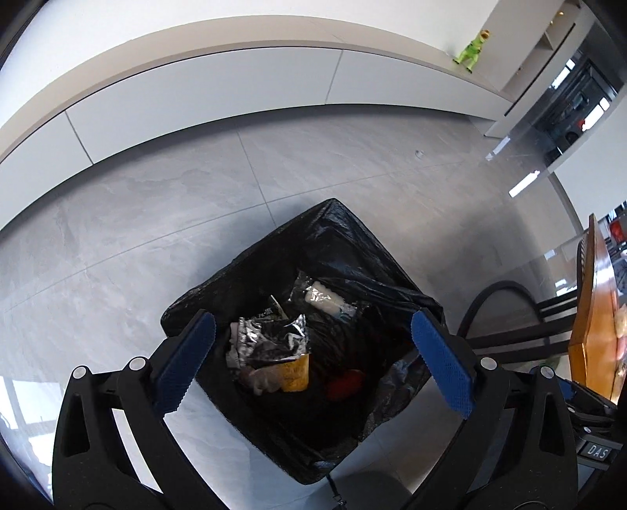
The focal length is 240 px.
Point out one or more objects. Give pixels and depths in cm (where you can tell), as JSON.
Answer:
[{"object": "wooden table", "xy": [595, 314]}, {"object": "black bag", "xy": [313, 251], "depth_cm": 43.1}, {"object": "yellow packet", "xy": [296, 372], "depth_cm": 41.2}, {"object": "crumpled silver wrapper", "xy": [270, 337], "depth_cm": 41.2}, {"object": "black chair", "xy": [509, 314], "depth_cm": 66.3}, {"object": "green toy", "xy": [472, 47]}]

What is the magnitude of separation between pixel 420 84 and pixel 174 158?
0.819 meters

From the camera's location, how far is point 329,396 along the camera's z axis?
42.1cm

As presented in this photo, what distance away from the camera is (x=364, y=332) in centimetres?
48.4

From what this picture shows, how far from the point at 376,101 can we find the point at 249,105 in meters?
0.399

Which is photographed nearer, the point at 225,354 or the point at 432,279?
the point at 225,354

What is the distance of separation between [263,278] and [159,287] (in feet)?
0.892

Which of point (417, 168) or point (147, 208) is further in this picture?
point (417, 168)

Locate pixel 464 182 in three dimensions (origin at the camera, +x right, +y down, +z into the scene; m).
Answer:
(0.648, -0.297, 0.866)

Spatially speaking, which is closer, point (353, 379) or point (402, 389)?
point (402, 389)

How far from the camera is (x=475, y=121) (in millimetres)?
1167

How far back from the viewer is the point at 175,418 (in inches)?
14.15

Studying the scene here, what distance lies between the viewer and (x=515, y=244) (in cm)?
82.1

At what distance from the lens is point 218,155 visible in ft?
2.085

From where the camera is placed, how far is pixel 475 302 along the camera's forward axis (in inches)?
24.74

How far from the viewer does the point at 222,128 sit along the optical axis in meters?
0.681

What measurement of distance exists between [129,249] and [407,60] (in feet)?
2.974

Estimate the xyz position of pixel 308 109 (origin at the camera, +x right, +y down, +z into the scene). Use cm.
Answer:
(-1.8, -53.7, 80.5)
